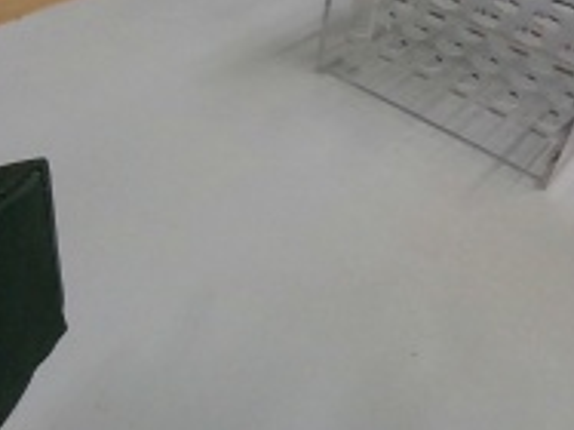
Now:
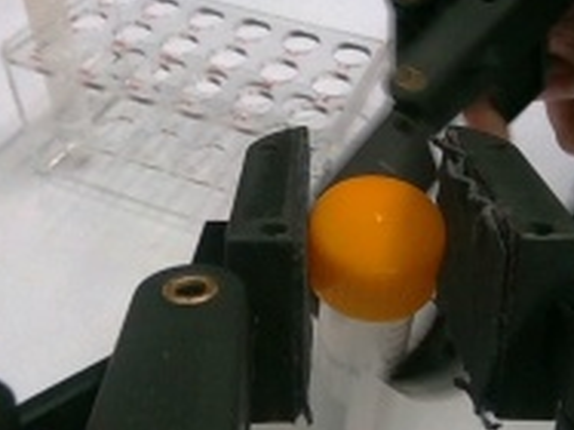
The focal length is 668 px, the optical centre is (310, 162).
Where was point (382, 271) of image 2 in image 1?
moved
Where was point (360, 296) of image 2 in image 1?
moved
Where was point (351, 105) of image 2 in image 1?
out of view
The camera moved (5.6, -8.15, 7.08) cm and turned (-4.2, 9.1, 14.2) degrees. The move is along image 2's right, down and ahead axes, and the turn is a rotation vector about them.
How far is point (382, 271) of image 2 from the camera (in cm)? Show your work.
Match in image 1: it moved, so can't triangulate
Depth ≈ 10.5 cm
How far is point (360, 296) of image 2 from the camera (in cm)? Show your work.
Match in image 1: it moved, so can't triangulate
Depth ≈ 10.7 cm
